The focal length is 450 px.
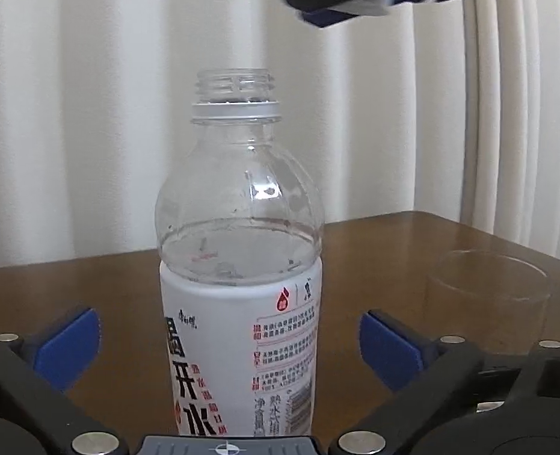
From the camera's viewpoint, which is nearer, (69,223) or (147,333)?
(147,333)

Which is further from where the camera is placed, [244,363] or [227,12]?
[227,12]

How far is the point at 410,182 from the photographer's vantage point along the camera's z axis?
2.274ft

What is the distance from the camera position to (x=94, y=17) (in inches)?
17.34

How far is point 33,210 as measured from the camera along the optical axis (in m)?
0.46

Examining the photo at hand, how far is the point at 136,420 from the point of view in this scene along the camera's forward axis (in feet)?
0.76

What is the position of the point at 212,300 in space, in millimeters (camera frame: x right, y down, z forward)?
(-20, 22, 135)

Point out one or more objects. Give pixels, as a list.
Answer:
- empty glass (488, 303)

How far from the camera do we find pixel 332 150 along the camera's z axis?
622 millimetres

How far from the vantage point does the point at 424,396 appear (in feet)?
0.25

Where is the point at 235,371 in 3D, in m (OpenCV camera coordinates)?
(-0.014, 0.047, 0.141)

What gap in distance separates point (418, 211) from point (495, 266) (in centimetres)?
44.3

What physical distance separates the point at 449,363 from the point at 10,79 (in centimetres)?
49.2

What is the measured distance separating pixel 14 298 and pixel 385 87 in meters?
0.56

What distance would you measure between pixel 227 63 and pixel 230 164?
1.465ft

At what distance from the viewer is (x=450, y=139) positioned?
28.61 inches

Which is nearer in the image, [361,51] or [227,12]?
[227,12]

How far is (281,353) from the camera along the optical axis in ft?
0.47
